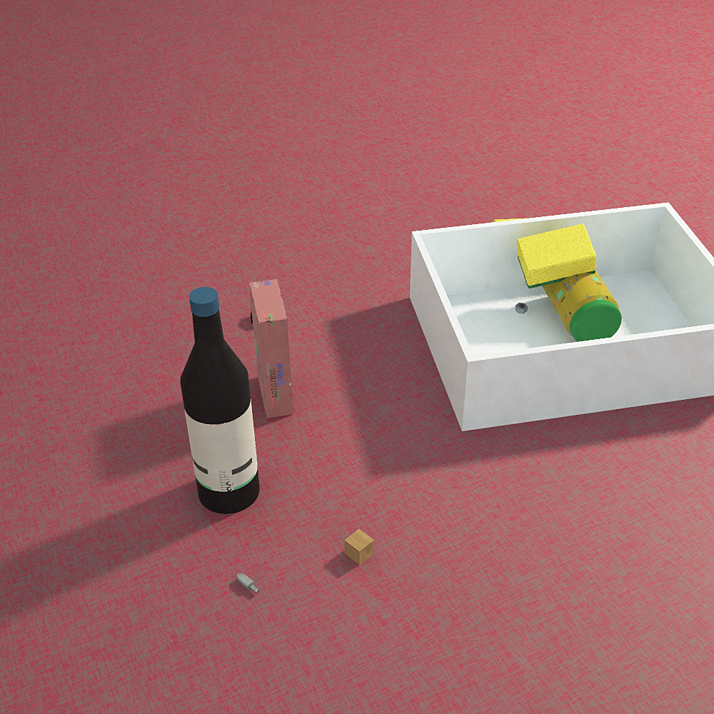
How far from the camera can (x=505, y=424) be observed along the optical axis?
1.335 meters

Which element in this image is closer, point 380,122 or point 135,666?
point 135,666

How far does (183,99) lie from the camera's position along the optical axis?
6.821 feet

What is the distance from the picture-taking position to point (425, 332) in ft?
4.823

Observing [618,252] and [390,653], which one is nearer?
[390,653]

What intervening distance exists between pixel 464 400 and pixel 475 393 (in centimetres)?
1.7

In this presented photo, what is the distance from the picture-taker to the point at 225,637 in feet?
3.567

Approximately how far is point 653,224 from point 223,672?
3.061 ft

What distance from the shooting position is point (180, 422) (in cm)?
134.4

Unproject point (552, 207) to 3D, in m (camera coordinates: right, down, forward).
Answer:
(0.340, -0.259, 1.749)

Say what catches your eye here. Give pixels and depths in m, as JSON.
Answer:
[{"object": "bottle", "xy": [218, 413], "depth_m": 1.115}, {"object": "cube", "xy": [359, 546], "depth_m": 1.151}]

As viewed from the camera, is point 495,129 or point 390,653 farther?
point 495,129

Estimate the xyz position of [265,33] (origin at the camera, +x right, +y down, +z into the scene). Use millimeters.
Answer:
(-211, -751, 2339)

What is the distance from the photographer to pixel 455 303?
153.5 cm

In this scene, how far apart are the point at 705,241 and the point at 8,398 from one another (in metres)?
1.117

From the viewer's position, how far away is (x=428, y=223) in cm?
171.4

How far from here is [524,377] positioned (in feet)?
4.220

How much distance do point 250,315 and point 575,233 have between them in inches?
19.21
